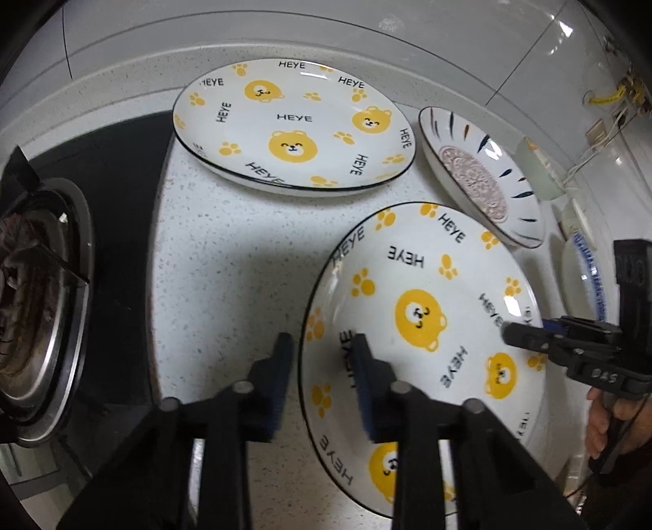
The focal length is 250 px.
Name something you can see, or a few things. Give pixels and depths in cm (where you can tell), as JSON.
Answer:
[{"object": "gas burner", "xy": [36, 301]}, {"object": "blue-rimmed plate", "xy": [587, 281]}, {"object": "flower mandala", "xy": [476, 179], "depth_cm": 23.4}]

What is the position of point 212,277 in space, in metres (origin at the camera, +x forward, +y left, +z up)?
(0.129, 0.061, -0.001)

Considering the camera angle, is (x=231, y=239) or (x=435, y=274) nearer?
(x=231, y=239)

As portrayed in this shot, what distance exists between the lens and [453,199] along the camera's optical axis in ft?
0.630

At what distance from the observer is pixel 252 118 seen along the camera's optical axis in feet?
0.583

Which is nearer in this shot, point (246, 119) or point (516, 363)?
point (516, 363)

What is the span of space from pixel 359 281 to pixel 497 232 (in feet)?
0.441

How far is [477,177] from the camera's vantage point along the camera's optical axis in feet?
0.775

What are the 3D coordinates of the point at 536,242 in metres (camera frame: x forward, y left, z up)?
(0.189, -0.221, 0.034)

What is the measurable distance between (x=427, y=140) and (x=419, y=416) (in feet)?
0.676

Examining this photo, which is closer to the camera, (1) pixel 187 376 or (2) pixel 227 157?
(1) pixel 187 376

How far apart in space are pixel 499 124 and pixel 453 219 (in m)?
0.340

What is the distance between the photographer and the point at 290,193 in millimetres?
132

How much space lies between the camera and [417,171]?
0.688ft

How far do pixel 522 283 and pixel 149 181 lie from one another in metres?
0.293

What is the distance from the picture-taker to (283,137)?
0.174 m

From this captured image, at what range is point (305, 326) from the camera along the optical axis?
0.102 m

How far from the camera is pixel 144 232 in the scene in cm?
12.3
